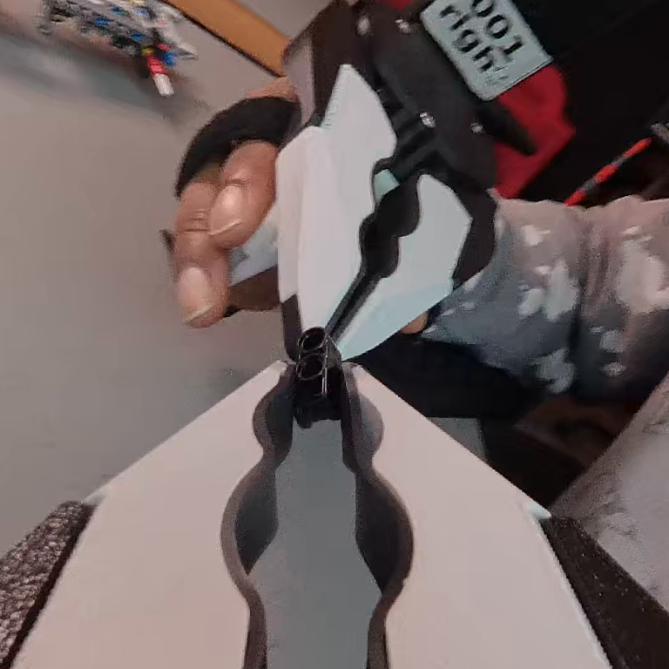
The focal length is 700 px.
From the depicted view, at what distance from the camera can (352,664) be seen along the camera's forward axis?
0.810ft

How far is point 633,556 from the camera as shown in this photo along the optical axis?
277mm

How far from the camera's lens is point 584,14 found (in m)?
0.244

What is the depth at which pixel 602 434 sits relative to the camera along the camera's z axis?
1.959 feet
